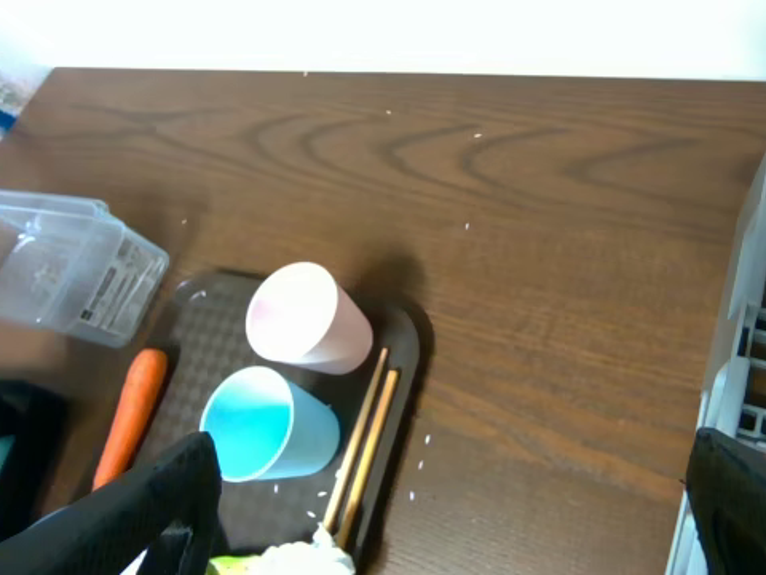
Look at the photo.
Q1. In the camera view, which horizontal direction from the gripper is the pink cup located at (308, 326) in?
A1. left

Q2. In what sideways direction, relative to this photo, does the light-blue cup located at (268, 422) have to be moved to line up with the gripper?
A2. right

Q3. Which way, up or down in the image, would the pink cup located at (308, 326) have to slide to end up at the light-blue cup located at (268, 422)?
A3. down

